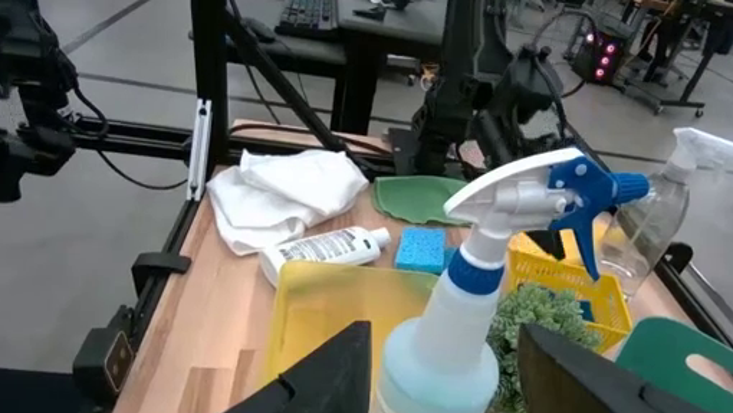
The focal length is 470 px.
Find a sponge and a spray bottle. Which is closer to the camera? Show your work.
Sponge: pixel (420, 253), depth ≈ 64.4 cm
Spray bottle: pixel (548, 192), depth ≈ 25.0 cm
Compare the depths: 25.0 < 64.4
Closer: spray bottle
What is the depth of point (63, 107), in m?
0.715
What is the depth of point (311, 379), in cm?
7.5
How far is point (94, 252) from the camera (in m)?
1.750
